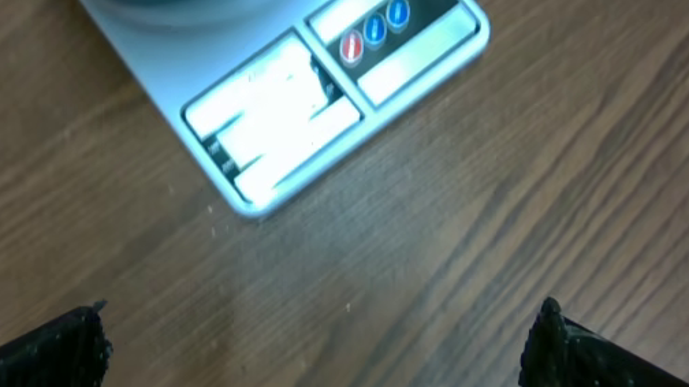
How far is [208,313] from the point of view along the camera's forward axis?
20.4 centimetres

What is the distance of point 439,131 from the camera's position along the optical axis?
0.219m

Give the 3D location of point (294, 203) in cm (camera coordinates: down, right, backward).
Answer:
(0.4, -2.4, -21.3)

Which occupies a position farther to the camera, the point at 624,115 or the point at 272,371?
the point at 624,115

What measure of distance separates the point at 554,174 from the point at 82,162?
23.2 centimetres

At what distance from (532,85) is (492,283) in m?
0.100

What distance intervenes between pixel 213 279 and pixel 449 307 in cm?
10.9

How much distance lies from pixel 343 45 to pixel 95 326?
0.528 feet

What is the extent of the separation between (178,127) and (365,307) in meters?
0.119

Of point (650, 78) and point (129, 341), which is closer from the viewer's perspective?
point (129, 341)

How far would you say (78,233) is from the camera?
211mm

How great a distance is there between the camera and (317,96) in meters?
0.205

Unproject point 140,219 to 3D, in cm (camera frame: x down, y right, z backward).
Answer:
(1.3, -10.0, -21.2)

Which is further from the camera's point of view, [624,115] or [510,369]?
[624,115]

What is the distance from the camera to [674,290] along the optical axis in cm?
20.6

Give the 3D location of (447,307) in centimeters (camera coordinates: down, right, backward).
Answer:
(5.1, 4.6, -20.5)

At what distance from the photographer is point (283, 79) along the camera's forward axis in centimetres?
20.4

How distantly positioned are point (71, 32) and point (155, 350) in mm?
174

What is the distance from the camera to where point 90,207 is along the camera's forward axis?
0.698 ft

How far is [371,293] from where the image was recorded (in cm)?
20.6

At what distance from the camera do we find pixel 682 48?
0.227 meters
